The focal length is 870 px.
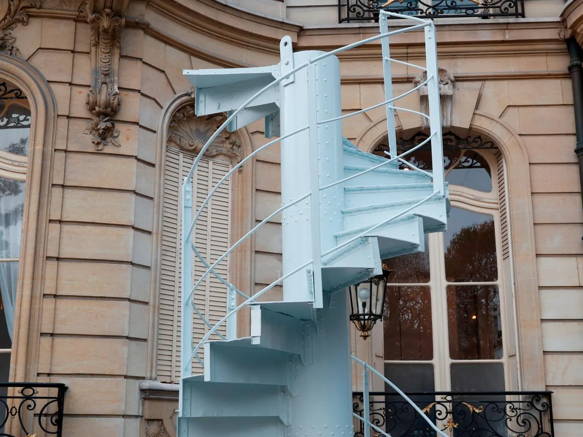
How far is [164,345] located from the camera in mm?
6988

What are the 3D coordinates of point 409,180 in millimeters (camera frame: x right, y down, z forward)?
(662, -211, 4889)

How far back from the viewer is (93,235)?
673cm

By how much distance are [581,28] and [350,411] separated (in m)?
4.53

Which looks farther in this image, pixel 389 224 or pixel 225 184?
pixel 225 184

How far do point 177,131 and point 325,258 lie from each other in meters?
3.43

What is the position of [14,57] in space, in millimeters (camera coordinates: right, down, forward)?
(-2245, -1305, 7091)

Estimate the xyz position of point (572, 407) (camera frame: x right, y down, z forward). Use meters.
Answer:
(2.31, 1.56, 7.14)

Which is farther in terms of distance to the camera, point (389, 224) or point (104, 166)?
point (104, 166)

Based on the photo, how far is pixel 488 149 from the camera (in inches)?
319

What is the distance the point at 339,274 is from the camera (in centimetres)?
459

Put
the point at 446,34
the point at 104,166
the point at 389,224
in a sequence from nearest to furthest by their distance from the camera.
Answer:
1. the point at 389,224
2. the point at 104,166
3. the point at 446,34

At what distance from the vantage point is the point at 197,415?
4.74 m

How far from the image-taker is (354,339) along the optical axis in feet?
24.4

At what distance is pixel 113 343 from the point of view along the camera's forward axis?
6.53 m

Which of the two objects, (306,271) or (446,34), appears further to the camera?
(446,34)

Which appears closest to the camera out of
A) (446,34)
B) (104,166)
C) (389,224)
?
(389,224)

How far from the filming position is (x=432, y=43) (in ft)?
15.8

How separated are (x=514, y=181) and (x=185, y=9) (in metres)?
3.27

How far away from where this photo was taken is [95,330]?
21.4ft

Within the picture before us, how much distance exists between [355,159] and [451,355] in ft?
10.2

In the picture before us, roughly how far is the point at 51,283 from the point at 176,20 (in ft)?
8.48

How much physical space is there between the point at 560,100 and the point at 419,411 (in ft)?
13.1
